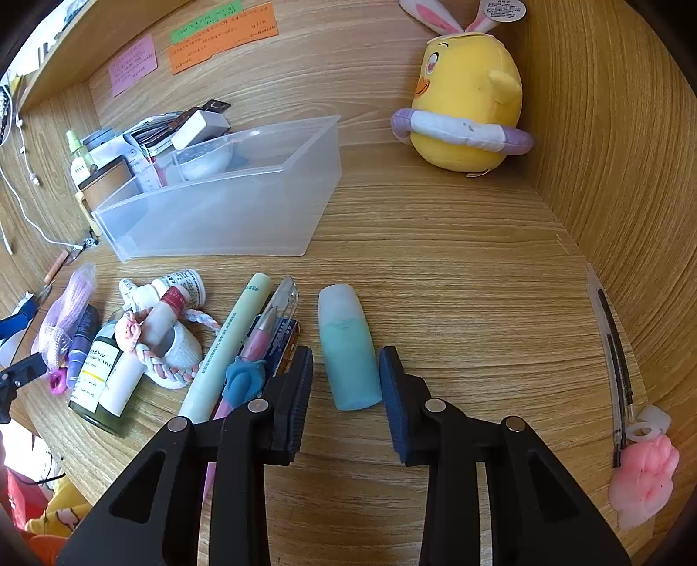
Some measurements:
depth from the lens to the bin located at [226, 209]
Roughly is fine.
17 centimeters
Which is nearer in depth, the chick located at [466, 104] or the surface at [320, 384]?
the surface at [320, 384]
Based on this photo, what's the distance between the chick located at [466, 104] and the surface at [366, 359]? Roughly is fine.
24 centimeters
